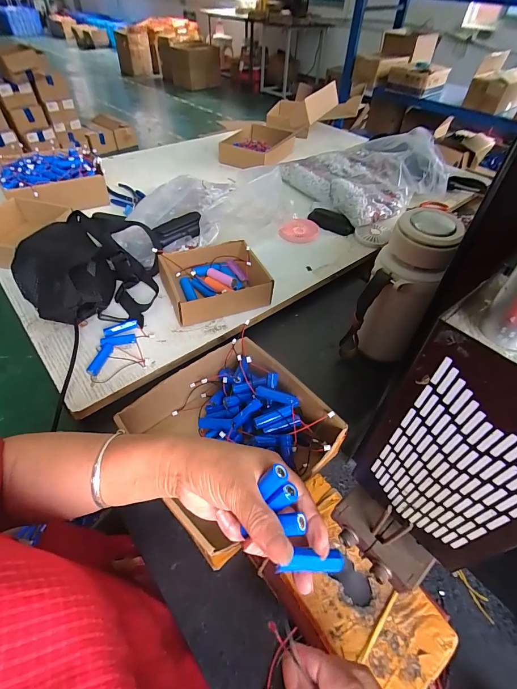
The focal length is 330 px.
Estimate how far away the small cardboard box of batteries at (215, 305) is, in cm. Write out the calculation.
Edge pixels: (166, 292), (264, 267)
Physical size ≈ 17.4 cm
Apparent size = √((264 - 166)² + (292 - 267)²) = 101 px
Distance = focal length · physical size / apparent size = 330 · 17.4 / 101 = 56.9 cm
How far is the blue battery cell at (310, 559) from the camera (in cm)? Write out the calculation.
Edge pixels: (277, 566), (343, 567)
Physical size ≈ 4.4 cm
Apparent size = √((343 - 277)² + (567 - 566)²) = 66 px
Distance = focal length · physical size / apparent size = 330 · 4.4 / 66 = 22.0 cm
